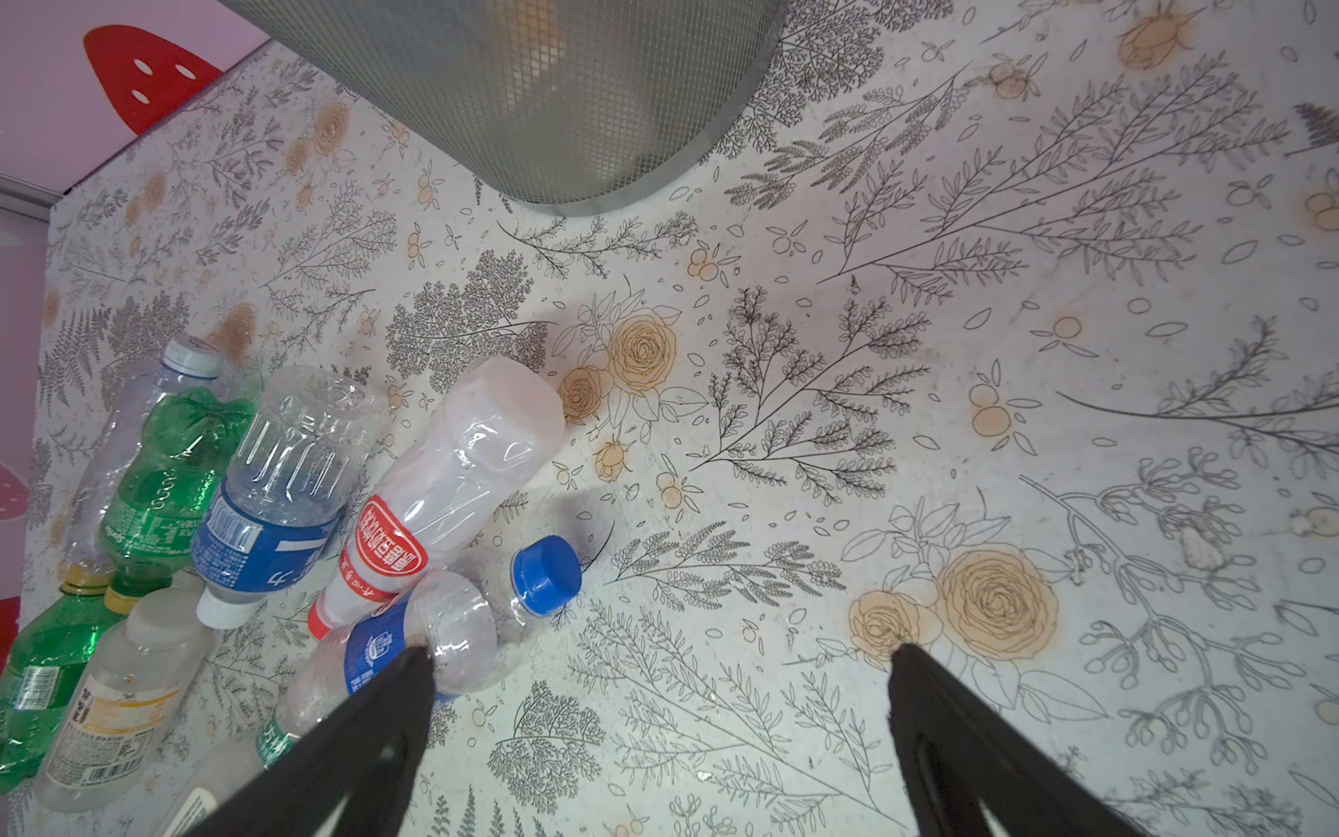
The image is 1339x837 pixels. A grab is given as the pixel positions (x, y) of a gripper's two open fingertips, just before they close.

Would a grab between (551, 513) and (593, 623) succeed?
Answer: Yes

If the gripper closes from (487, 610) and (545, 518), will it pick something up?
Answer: No

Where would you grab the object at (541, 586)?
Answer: [[512, 544], [625, 589]]

